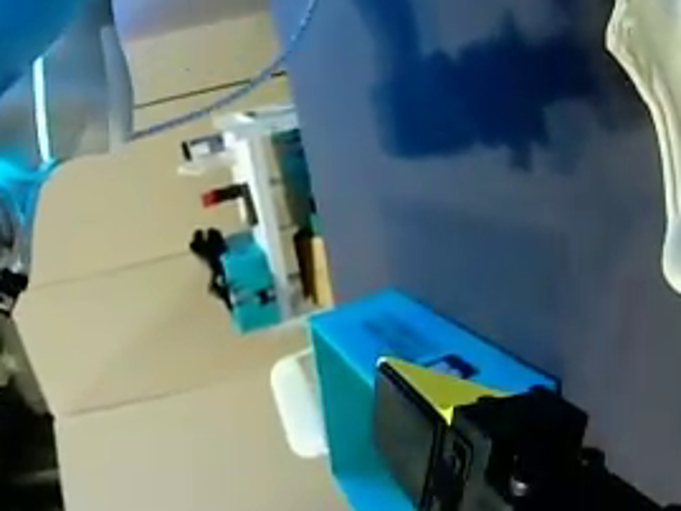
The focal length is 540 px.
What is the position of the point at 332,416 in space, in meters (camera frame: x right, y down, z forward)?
(-0.001, 0.251, 0.818)

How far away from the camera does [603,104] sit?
13.65 inches

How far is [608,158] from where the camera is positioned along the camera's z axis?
360 mm

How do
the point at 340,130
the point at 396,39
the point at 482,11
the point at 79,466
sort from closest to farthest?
the point at 482,11
the point at 396,39
the point at 340,130
the point at 79,466

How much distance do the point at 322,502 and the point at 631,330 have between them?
2.266 metres

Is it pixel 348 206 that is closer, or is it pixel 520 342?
pixel 520 342

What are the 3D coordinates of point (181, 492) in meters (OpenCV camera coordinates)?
(-0.698, 1.193, 2.388)

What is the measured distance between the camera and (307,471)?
249.6cm

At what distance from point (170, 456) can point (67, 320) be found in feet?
2.923

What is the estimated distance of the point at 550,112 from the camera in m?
0.403

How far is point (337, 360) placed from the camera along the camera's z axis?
799 mm

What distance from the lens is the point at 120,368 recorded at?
8.671 ft

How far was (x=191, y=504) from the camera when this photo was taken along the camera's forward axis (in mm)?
2341

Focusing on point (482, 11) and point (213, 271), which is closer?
point (482, 11)

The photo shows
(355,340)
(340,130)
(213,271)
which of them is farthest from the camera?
(213,271)

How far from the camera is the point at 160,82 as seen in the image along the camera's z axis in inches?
81.06

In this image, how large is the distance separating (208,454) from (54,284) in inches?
45.86

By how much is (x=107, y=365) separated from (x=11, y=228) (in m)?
2.536

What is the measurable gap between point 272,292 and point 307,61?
1.205 meters

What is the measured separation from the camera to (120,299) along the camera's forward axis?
8.133 ft

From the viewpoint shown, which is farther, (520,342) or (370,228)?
(370,228)

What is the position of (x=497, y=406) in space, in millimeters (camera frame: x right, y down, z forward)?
(28, 26, 86)

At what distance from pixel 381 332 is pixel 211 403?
2.376m
